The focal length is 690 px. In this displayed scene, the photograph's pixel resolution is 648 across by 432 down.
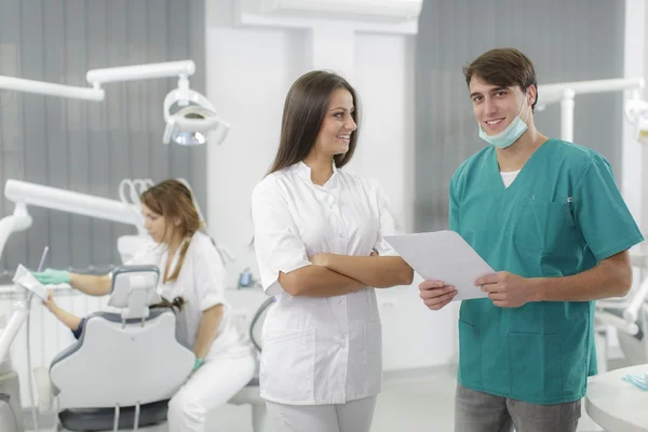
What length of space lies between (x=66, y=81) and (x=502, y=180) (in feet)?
8.88

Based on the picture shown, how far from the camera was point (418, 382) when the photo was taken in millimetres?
4117

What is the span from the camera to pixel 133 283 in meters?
1.97

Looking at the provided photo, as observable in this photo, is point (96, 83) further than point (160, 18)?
No

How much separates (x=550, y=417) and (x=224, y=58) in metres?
2.93

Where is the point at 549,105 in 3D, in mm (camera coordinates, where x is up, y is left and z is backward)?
(708, -1439, -4430)

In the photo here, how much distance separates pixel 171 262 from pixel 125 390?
0.63 m

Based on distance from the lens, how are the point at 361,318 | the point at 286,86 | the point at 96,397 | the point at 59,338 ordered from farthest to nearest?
the point at 286,86
the point at 59,338
the point at 96,397
the point at 361,318

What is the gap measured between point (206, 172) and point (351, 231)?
2374 mm

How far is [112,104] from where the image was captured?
3619 mm

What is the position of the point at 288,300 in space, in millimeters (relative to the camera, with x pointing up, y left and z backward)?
(-189, 78, -1545)

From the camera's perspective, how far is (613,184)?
144 centimetres

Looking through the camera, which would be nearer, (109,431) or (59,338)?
(109,431)

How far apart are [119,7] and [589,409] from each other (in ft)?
10.1

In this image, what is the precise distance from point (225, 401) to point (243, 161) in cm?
180

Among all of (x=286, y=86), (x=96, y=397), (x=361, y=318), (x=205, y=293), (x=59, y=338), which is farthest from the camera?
(x=286, y=86)

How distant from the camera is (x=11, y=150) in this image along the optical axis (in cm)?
347

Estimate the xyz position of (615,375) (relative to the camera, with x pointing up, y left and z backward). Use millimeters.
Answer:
(-367, -671, -1599)

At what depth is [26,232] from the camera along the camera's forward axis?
351 cm

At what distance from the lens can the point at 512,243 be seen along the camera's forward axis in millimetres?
1472

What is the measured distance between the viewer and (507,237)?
1492mm

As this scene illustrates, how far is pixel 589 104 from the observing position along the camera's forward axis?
4520 mm

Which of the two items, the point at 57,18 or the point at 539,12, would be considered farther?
the point at 539,12
